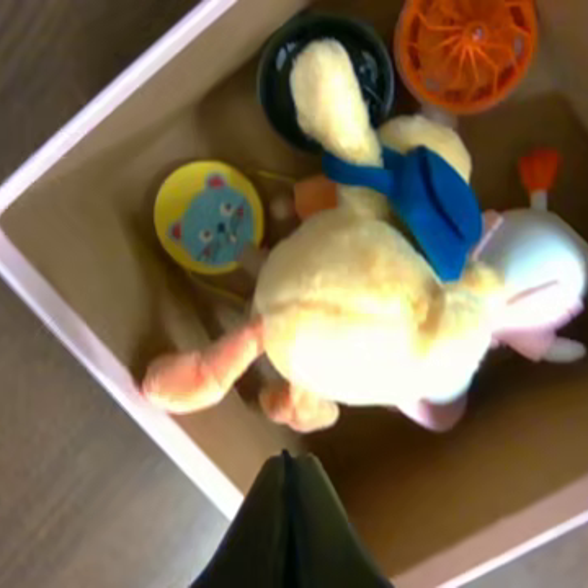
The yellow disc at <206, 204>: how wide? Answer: Probably around 4.9 centimeters.
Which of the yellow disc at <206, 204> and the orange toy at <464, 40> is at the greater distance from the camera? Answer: That would be the yellow disc.
